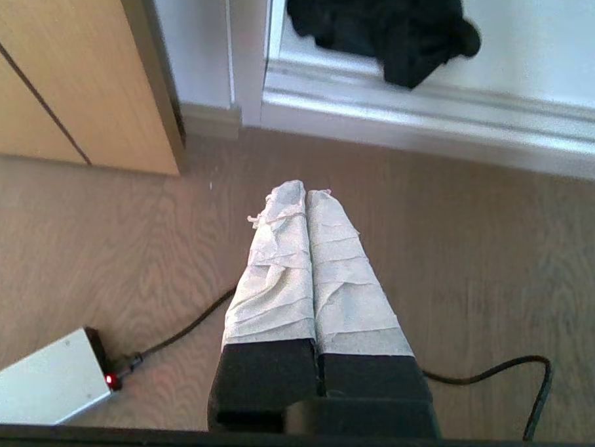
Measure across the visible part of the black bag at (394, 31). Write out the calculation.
Real size ≈ 29.8 cm
Edges: (295, 31), (476, 31)
Size in pixels = 476 - 295 = 181 px
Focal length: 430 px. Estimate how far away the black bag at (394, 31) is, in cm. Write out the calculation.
Distance from the camera = focal length × real size / size in pixels = 430 × 29.8 / 181 = 70.8 cm
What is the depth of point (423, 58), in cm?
69.3
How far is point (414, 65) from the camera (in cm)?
69.5
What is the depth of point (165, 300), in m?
0.684
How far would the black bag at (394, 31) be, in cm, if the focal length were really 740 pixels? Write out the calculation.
Distance from the camera = focal length × real size / size in pixels = 740 × 29.8 / 181 = 121.8 cm
